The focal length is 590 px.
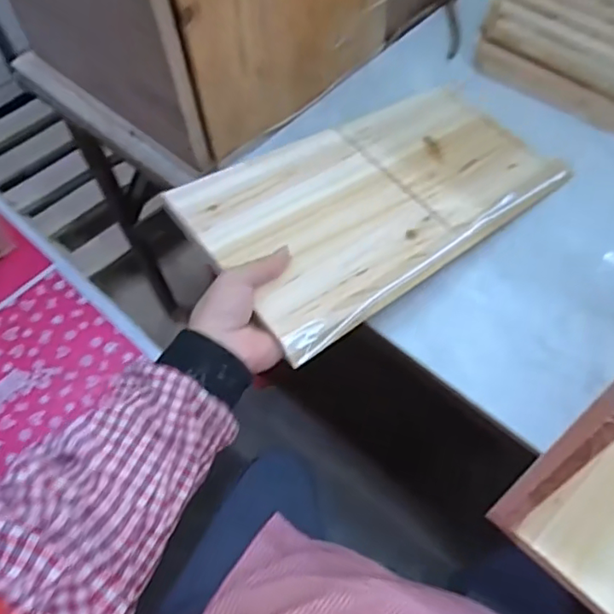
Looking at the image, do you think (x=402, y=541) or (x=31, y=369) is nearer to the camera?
(x=31, y=369)

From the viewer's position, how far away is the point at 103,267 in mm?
1386

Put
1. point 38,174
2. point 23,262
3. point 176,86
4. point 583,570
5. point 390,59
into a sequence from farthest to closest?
point 38,174
point 23,262
point 390,59
point 176,86
point 583,570

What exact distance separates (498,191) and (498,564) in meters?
0.474

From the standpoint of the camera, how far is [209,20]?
535 millimetres

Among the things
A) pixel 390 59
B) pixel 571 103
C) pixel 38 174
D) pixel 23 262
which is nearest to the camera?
pixel 571 103

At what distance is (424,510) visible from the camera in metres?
1.141

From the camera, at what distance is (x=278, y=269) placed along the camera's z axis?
512 millimetres

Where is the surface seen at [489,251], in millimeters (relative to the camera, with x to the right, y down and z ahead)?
(180, -54, 580)

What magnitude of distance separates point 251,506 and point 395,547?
0.529 metres

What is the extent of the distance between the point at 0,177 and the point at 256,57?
120.2 centimetres

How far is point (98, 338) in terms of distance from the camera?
866 mm

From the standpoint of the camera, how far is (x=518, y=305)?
55.1 cm

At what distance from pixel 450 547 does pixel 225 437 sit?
844 millimetres

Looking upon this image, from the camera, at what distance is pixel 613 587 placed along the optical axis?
1.327 ft

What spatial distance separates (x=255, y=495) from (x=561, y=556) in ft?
1.311

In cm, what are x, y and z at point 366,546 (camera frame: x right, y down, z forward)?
(11.4, 46.1, 112.9)

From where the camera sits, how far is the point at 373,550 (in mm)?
1128

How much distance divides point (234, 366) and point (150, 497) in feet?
0.369

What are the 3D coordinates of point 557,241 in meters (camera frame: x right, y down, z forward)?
(0.248, -0.065, 0.580)

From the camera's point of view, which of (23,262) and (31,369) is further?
(23,262)

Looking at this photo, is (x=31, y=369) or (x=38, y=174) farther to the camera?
(x=38, y=174)

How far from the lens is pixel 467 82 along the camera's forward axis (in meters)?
0.710
